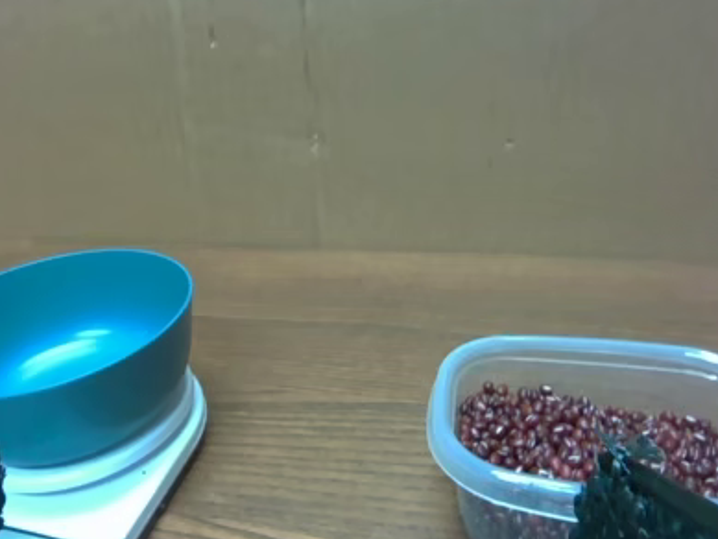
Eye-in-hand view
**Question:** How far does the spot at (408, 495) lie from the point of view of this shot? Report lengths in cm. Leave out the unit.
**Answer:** 34.1

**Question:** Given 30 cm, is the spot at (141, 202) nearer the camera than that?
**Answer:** no

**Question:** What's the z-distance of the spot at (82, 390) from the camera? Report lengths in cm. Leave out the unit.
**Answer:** 27.7

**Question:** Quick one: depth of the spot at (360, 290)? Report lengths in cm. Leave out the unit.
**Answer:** 57.1

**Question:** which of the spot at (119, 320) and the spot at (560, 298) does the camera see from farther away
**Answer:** spot at (560, 298)

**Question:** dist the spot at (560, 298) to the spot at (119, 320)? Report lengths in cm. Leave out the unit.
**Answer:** 37.0

